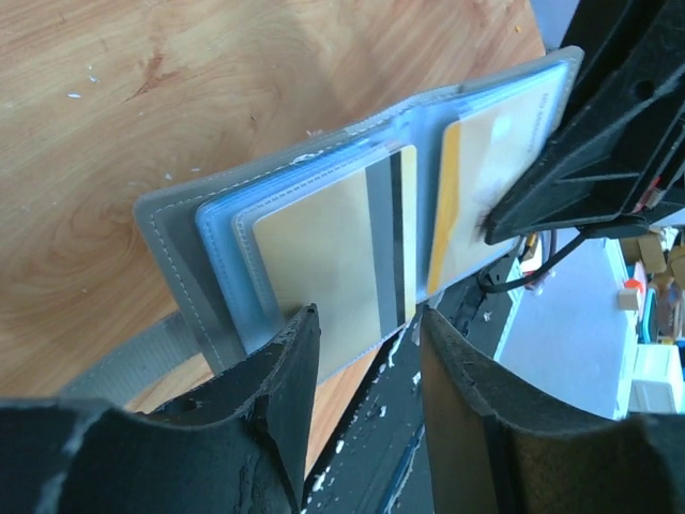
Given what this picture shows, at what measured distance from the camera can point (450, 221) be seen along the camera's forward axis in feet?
0.552

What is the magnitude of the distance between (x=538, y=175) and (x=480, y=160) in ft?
0.127

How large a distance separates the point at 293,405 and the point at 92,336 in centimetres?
13.0

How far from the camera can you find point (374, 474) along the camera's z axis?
0.295 m

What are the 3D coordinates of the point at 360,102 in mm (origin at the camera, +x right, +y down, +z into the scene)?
(12, -104, 311)

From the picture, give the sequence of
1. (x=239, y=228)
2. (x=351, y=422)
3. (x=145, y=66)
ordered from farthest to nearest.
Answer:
(x=351, y=422)
(x=145, y=66)
(x=239, y=228)

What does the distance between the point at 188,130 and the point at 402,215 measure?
124mm

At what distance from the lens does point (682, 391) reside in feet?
10.668

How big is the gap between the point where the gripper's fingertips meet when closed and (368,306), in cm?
1.7

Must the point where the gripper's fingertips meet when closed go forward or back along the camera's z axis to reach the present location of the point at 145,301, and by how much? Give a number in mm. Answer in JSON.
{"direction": "forward", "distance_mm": 52}

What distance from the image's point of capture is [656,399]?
325.0cm

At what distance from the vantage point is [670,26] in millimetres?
163

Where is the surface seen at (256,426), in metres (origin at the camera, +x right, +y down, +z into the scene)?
(-0.011, 0.022, 0.060)

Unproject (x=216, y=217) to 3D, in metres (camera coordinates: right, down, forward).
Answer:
(-0.031, -0.010, 0.117)

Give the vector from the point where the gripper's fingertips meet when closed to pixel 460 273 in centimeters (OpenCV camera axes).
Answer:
(4.3, -1.2, 5.1)

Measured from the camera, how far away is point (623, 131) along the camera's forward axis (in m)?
0.195

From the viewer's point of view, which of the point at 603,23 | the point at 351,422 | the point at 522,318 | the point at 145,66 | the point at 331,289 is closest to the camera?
the point at 331,289

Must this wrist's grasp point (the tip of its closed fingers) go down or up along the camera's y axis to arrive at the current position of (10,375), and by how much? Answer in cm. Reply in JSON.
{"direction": "down", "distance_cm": 2.2}

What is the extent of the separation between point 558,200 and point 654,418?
188 mm

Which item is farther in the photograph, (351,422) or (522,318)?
(522,318)

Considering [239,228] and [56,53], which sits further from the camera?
[56,53]

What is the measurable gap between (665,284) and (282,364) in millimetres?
4463

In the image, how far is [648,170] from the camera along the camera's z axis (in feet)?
0.658

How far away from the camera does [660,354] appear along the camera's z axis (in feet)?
10.630

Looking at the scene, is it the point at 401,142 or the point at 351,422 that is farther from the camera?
the point at 351,422

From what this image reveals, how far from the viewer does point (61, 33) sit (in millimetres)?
185

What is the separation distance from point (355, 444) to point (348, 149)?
0.214m
